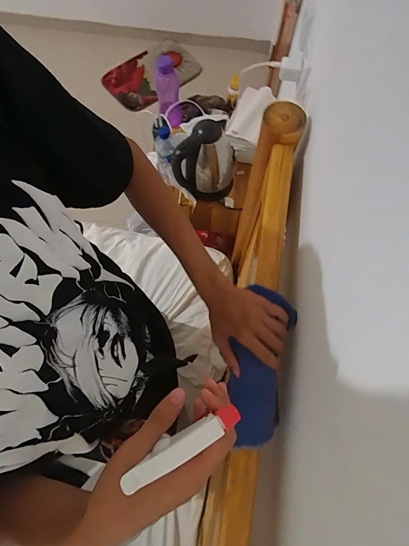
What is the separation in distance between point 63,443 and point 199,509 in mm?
673

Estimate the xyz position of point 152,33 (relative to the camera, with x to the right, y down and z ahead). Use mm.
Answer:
(-348, -1608, 2100)

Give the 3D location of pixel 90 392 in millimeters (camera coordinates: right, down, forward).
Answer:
(-126, 133, 348)

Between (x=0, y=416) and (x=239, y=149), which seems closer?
(x=0, y=416)

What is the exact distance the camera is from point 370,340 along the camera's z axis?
1.563 ft

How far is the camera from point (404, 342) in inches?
17.68

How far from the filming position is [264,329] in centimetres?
41.6

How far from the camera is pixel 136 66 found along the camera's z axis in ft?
6.749

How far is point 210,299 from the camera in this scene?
1.483 feet

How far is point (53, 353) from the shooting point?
1.015 feet

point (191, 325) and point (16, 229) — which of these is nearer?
point (16, 229)

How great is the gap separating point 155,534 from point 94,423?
687 millimetres

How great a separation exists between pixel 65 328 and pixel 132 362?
0.403 feet

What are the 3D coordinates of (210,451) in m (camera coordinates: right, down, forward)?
(0.005, 0.137, 0.241)

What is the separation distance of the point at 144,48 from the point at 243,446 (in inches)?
100.48

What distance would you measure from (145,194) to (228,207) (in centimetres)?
62.4

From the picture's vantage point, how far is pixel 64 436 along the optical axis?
319 mm

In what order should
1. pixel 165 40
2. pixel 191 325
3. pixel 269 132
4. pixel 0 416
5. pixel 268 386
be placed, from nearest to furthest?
pixel 0 416, pixel 268 386, pixel 269 132, pixel 191 325, pixel 165 40

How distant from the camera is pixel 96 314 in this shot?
38.0cm

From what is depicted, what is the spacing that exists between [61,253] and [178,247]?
0.177 meters

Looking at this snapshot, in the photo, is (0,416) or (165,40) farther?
(165,40)

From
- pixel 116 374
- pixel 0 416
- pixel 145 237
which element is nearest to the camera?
pixel 0 416

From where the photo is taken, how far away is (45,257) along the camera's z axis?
0.281 meters
